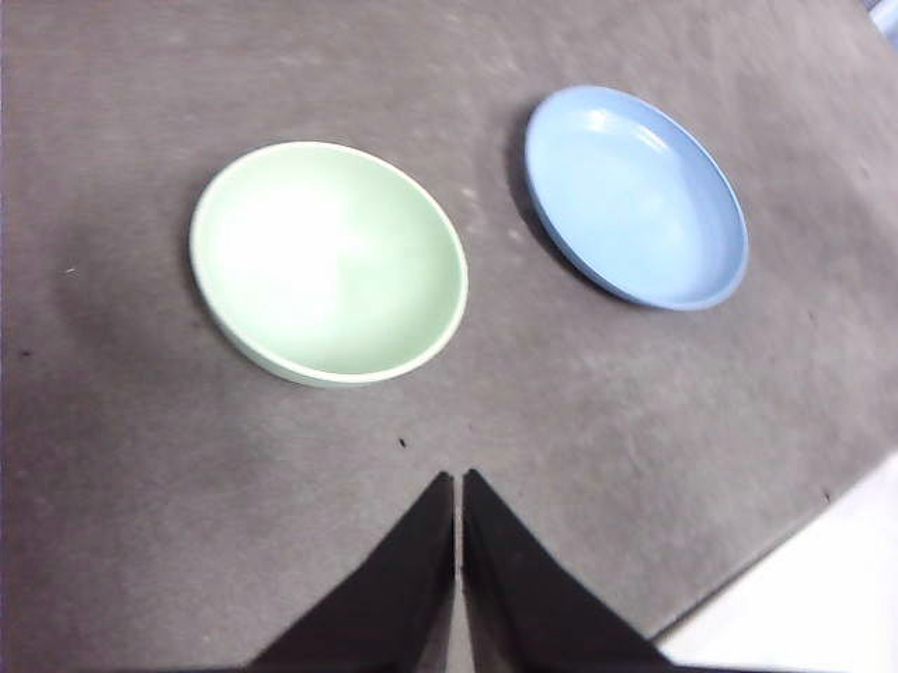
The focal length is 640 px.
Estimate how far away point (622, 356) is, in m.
0.440
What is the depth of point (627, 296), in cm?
44.6
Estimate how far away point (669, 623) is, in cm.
36.8
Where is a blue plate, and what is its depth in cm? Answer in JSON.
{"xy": [637, 204], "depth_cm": 51.3}
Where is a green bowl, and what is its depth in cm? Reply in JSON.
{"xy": [329, 260], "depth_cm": 37.2}
